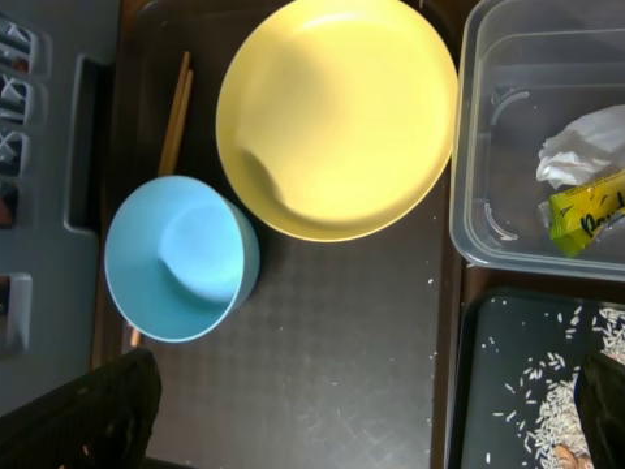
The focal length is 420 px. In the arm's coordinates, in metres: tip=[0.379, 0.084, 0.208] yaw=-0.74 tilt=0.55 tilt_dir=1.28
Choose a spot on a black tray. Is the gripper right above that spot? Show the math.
Black tray: at (505, 318)
Where the gripper would land: (439, 300)
Error right in the picture ≈ 0.046 m
Error up in the picture ≈ -0.011 m
Picture right, in the arm's axes = (cos(yaw), sin(yaw)) = (cos(-0.74), sin(-0.74)) = (0.738, -0.674)
Picture up, in the arm's axes = (-sin(yaw), cos(yaw)) = (0.674, 0.738)
Move = error right × picture right + error up × picture up = 0.046 × (0.738, -0.674) + (-0.011) × (0.674, 0.738) = (0.027, -0.039) m
Target = tip + move = (0.379, 0.084) + (0.027, -0.039) = (0.406, 0.045) m
Length of the move = √(0.027² + (-0.039)²) = 0.047 m
Lined up (within 0.02 m)? 0.047 ≥ 0.02, so no
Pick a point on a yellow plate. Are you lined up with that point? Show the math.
Yellow plate: at (335, 112)
Where the gripper would land: (439, 300)
Error right in the picture ≈ -0.078 m
Error up in the picture ≈ 0.142 m
Picture right, in the arm's axes = (cos(yaw), sin(yaw)) = (cos(-0.74), sin(-0.74)) = (0.738, -0.674)
Picture up, in the arm's axes = (-sin(yaw), cos(yaw)) = (0.674, 0.738)
Move = error right × picture right + error up × picture up = -0.078 × (0.738, -0.674) + 0.142 × (0.674, 0.738) = (0.038, 0.157) m
Target = tip + move = (0.379, 0.084) + (0.038, 0.157) = (0.417, 0.241) m
Length of the move = √(0.038² + 0.157²) = 0.162 m
Lined up (within 0.02 m)? 0.162 ≥ 0.02, so no
